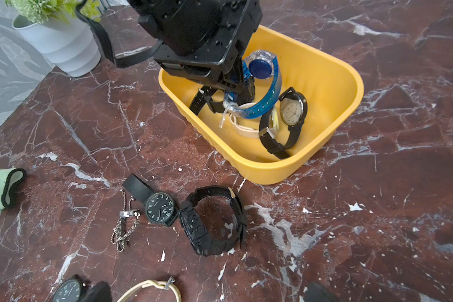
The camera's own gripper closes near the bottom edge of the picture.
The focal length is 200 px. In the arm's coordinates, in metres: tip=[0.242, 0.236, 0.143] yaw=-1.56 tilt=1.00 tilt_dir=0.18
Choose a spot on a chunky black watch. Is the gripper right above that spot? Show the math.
Chunky black watch: pixel (206, 246)
Going straight down, the gripper lands at: (239, 296)
Gap right in the image: about -0.026 m
Gap up in the image: about 0.038 m
Image right, in the arm's axes = (cos(yaw), sin(yaw)) = (cos(-1.56), sin(-1.56)) = (0.011, -1.000)
Image up, in the arm's axes = (-sin(yaw), cos(yaw)) = (1.000, 0.011)
Move = gap right * image right + gap up * image up = -0.026 * (0.011, -1.000) + 0.038 * (1.000, 0.011) = (0.038, 0.026) m
New position = tip + move = (0.242, 0.236) + (0.038, 0.026) = (0.280, 0.262) m
Length of the move = sqrt(0.038^2 + 0.026^2) = 0.046 m
Lined up (within 0.02 m)? 0.046 >= 0.02, so no
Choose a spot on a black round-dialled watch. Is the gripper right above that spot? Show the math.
Black round-dialled watch: pixel (70, 291)
Going straight down, the gripper lands at: (239, 296)
Gap right in the image: about -0.204 m
Gap up in the image: about 0.003 m
Image right, in the arm's axes = (cos(yaw), sin(yaw)) = (cos(-1.56), sin(-1.56)) = (0.011, -1.000)
Image up, in the arm's axes = (-sin(yaw), cos(yaw)) = (1.000, 0.011)
Move = gap right * image right + gap up * image up = -0.204 * (0.011, -1.000) + 0.003 * (1.000, 0.011) = (0.001, 0.204) m
New position = tip + move = (0.242, 0.236) + (0.001, 0.204) = (0.243, 0.440) m
Length of the move = sqrt(0.001^2 + 0.204^2) = 0.204 m
Lined up (within 0.02 m)? 0.204 >= 0.02, so no
